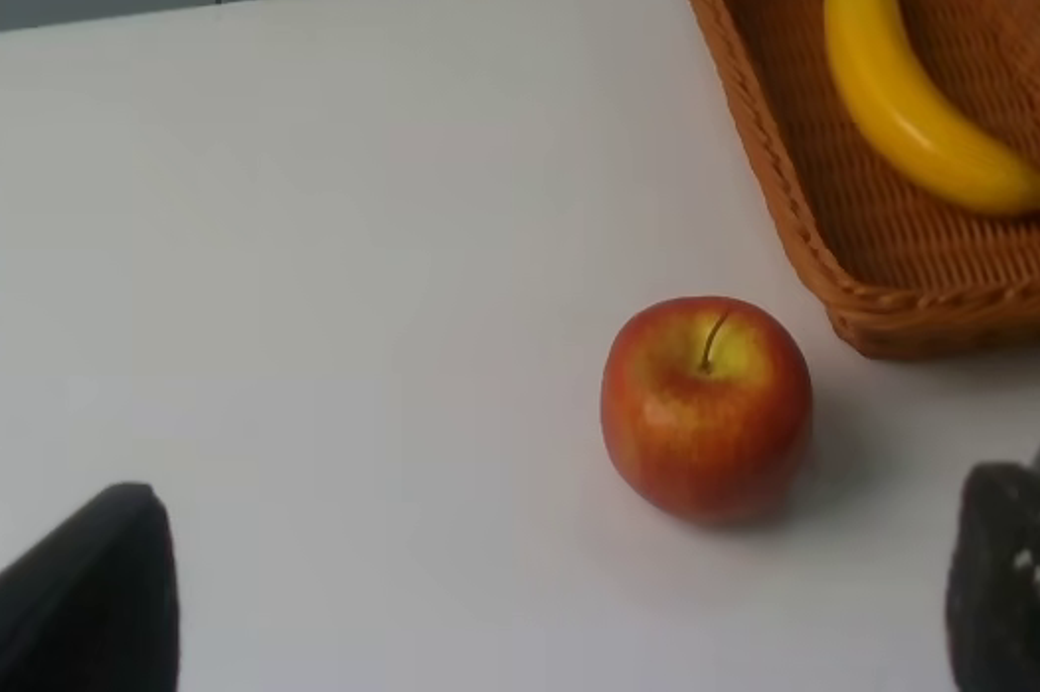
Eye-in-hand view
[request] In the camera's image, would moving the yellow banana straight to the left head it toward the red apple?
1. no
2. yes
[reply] 2
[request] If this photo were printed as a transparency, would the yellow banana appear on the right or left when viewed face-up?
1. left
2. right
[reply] 2
